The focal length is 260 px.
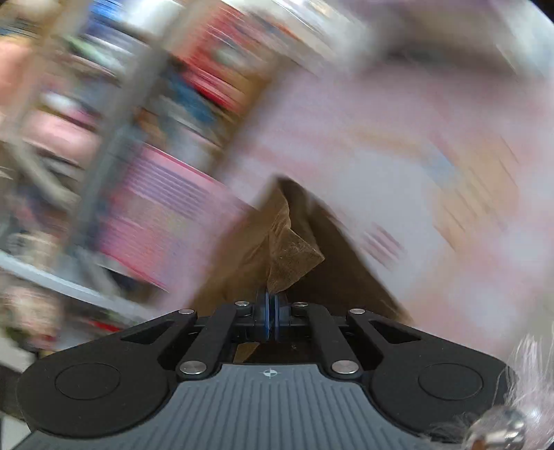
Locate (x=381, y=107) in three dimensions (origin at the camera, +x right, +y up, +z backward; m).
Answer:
(0.157, 0.174, -0.308)

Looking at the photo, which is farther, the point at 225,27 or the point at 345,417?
the point at 225,27

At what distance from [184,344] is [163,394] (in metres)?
0.030

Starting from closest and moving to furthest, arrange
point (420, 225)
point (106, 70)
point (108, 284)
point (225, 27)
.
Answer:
1. point (420, 225)
2. point (106, 70)
3. point (225, 27)
4. point (108, 284)

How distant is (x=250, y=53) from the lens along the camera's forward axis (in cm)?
51.6

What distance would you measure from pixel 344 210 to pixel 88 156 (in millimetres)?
530

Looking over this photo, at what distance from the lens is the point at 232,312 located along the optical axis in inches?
3.55

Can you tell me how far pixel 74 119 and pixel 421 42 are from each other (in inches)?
25.38

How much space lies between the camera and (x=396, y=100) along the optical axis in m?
0.290

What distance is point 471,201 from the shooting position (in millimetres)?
186

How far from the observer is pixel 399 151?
0.879ft

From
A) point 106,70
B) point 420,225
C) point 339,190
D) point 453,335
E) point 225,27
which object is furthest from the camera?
point 225,27

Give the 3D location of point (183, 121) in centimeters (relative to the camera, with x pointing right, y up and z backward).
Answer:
(-21.1, 27.3, -57.6)

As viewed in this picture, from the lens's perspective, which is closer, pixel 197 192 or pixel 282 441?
pixel 282 441

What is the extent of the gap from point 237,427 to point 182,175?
596 millimetres

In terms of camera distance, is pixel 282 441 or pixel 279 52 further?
pixel 279 52

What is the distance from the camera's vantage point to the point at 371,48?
0.272 m

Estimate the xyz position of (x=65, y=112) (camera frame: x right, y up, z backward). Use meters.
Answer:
(-0.450, 0.265, -0.395)

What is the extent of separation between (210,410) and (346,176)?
32.0 cm

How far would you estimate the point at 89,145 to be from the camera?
0.441m

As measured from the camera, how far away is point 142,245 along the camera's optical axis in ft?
1.955

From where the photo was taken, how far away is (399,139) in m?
0.272

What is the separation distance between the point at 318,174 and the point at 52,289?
793mm
